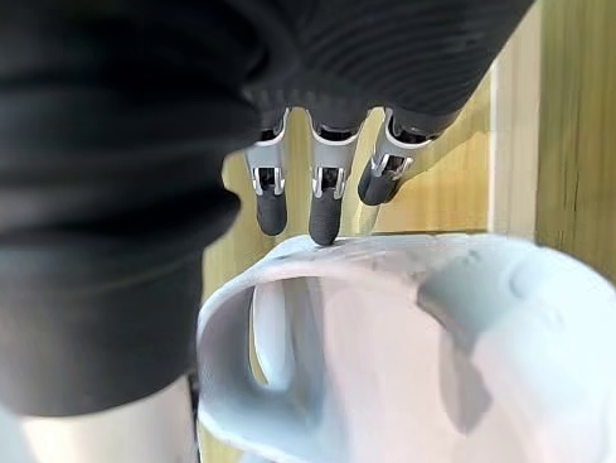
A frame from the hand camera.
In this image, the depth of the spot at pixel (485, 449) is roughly 14.8 cm.
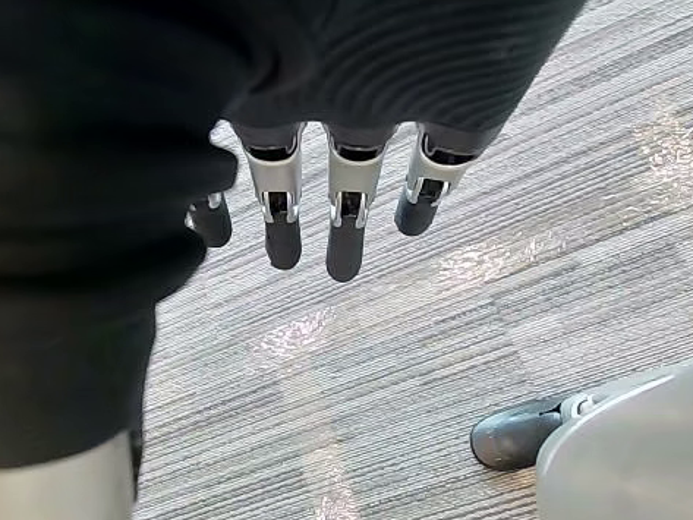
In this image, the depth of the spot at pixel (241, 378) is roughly 59.8 cm.
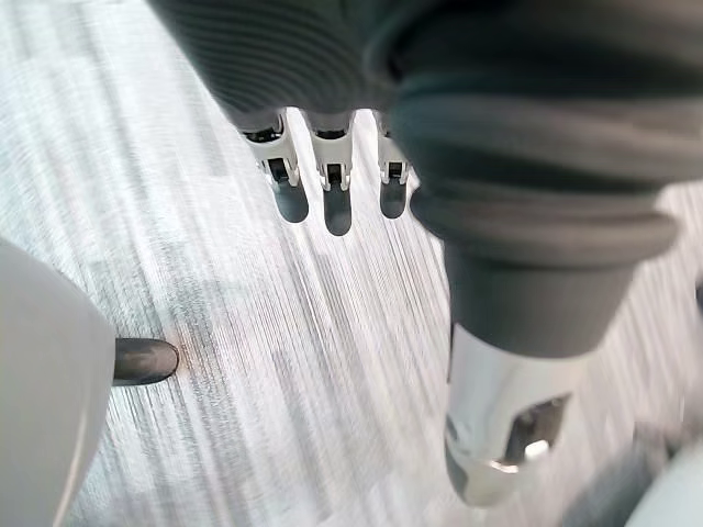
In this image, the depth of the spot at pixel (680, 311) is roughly 124.3 cm.
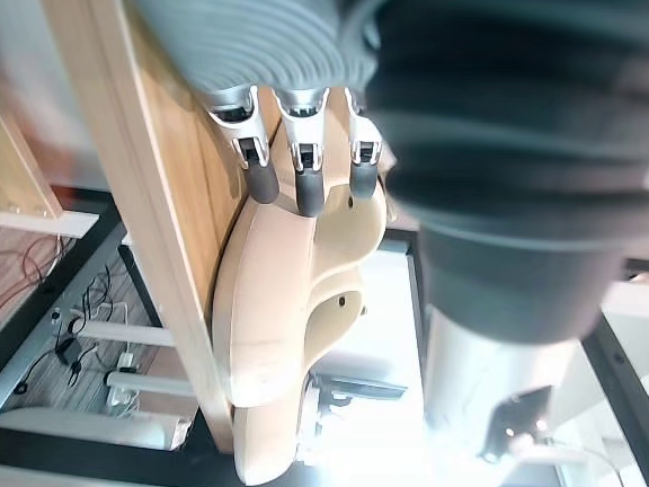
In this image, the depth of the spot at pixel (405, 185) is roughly 6.1 cm.
